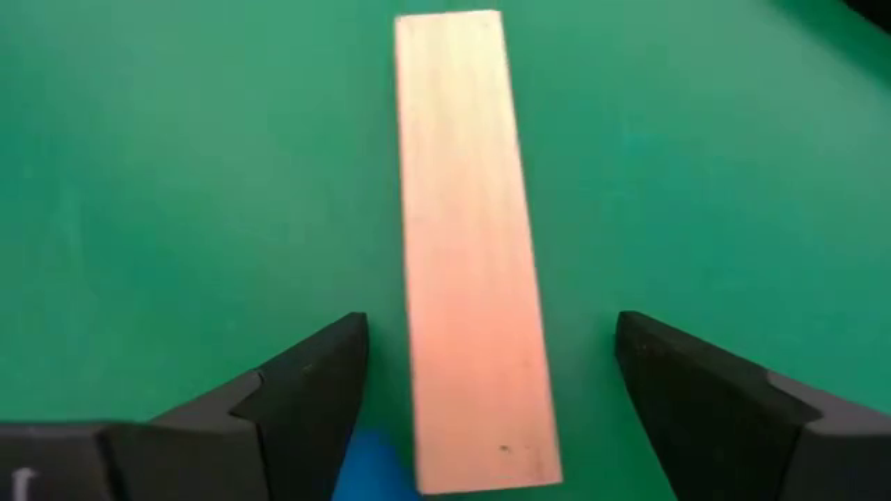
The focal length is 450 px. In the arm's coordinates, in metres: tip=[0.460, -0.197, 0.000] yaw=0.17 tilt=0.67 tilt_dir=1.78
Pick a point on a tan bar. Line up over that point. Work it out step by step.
Tan bar: at (474, 251)
Where the gripper would land: (491, 330)
Error right in the image ≈ -0.005 m
Error up in the image ≈ 0.013 m
Image right, in the arm's axes = (cos(yaw), sin(yaw)) = (cos(0.17), sin(0.17)) = (0.986, 0.169)
Image up, in the arm's axes = (-sin(yaw), cos(yaw)) = (-0.169, 0.986)
Move = error right * image right + error up * image up = -0.005 * (0.986, 0.169) + 0.013 * (-0.169, 0.986) = (-0.007, 0.012) m
New position = tip + move = (0.460, -0.197) + (-0.007, 0.012) = (0.453, -0.185) m
Distance to move = sqrt((-0.007)^2 + 0.012^2) = 0.014 m
Lined up to begin with (within 0.02 m)? 0.014 < 0.02, so yes
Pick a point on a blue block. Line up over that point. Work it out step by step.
Blue block: at (372, 466)
Where the gripper would land: (491, 330)
Error right in the image ≈ -0.026 m
Error up in the image ≈ -0.030 m
Image right, in the arm's axes = (cos(yaw), sin(yaw)) = (cos(0.17), sin(0.17)) = (0.986, 0.169)
Image up, in the arm's axes = (-sin(yaw), cos(yaw)) = (-0.169, 0.986)
Move = error right * image right + error up * image up = -0.026 * (0.986, 0.169) + (-0.030) * (-0.169, 0.986) = (-0.021, -0.034) m
New position = tip + move = (0.460, -0.197) + (-0.021, -0.034) = (0.439, -0.231) m
Distance to move = sqrt((-0.021)^2 + (-0.034)^2) = 0.040 m
Lined up to begin with (within 0.02 m)? 0.040 >= 0.02, so no
